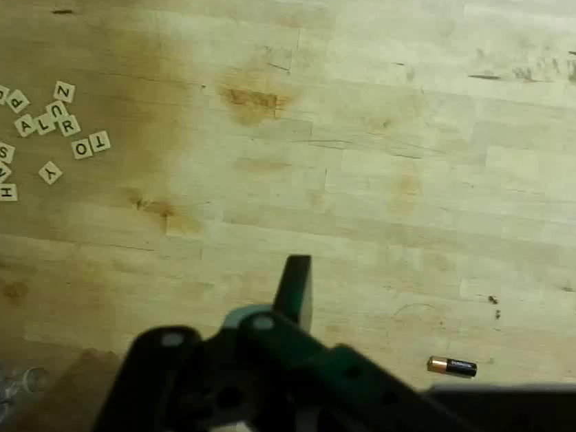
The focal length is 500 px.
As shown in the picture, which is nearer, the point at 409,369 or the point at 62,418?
the point at 409,369

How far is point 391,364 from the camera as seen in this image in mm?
540

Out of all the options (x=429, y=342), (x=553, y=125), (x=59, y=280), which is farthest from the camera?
(x=59, y=280)

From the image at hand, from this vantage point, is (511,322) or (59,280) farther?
(59,280)

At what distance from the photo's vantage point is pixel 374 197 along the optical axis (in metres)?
0.53

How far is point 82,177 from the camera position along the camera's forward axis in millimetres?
579

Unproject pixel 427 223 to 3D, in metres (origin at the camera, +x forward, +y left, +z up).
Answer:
(0.519, -0.147, -0.008)

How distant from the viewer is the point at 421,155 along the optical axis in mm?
513

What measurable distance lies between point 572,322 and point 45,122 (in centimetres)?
60.2

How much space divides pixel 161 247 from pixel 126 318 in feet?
0.30

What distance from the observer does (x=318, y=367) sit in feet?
0.30

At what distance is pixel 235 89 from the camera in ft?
1.77

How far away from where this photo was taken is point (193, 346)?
0.360ft

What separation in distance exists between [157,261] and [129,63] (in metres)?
0.21

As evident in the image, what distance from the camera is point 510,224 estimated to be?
1.654 ft

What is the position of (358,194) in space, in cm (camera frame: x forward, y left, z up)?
(52.9, -7.5, 2.3)

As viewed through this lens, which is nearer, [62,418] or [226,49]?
[226,49]

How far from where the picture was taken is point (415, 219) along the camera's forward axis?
52.1 centimetres

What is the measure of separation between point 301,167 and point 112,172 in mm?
205

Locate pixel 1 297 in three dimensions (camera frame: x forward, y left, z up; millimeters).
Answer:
(611, 318, -92)

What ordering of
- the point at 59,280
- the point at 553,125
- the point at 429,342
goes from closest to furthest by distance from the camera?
1. the point at 553,125
2. the point at 429,342
3. the point at 59,280

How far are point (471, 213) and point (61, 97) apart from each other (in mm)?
451

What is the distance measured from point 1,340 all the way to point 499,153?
0.59m
